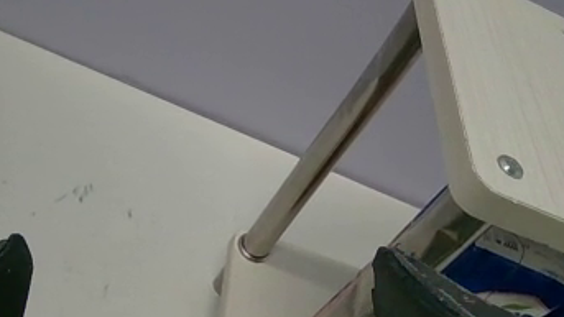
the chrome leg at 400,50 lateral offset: right by 11 cm
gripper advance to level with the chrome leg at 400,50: 23 cm
